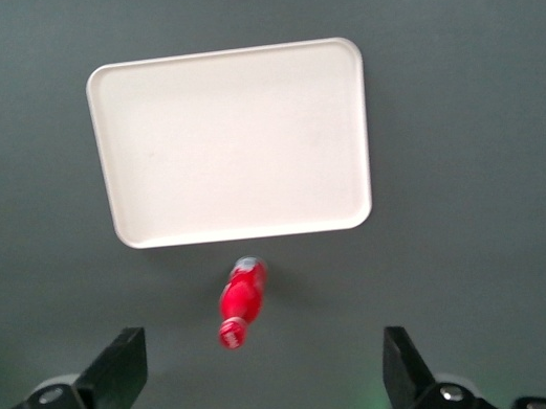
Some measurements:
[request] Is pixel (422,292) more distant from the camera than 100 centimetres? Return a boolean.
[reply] false
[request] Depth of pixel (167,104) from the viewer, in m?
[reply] 0.572 metres
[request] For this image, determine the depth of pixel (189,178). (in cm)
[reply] 59.7 centimetres
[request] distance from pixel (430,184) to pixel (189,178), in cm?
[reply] 35.5 centimetres
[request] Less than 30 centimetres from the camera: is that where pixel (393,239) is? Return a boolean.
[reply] false
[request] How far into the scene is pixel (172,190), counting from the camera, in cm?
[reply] 60.2 centimetres
